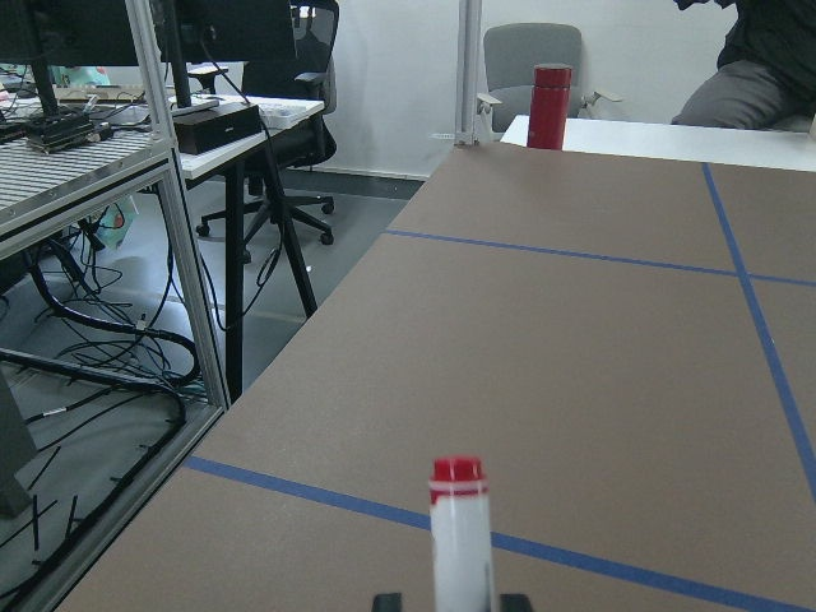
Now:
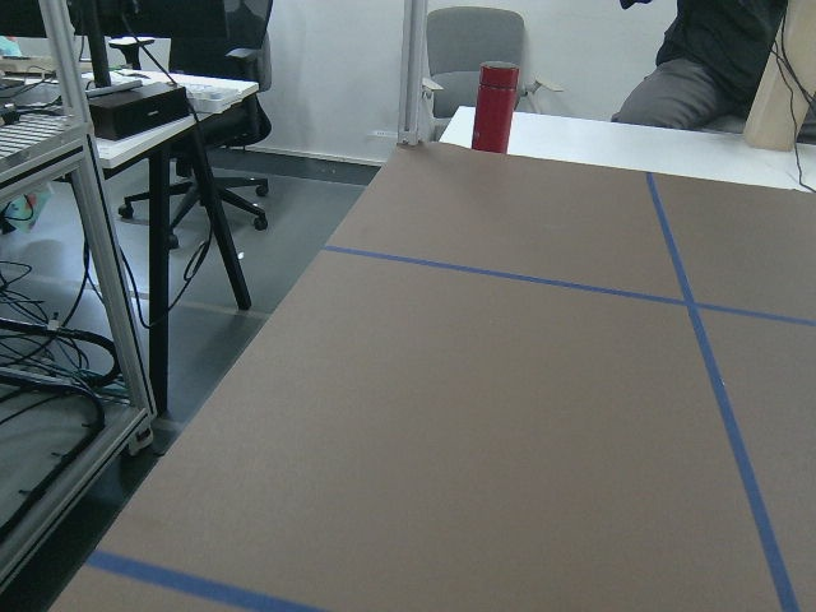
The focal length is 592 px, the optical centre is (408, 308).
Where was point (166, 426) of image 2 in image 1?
hidden
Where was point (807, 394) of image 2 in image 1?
out of view
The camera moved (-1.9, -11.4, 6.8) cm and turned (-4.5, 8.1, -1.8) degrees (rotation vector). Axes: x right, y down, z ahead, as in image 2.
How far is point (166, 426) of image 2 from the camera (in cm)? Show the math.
In image 1: hidden, so can't triangulate
Depth ≈ 151.5 cm
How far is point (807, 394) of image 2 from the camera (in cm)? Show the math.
In image 1: out of view, so can't triangulate
Depth ≈ 54.7 cm
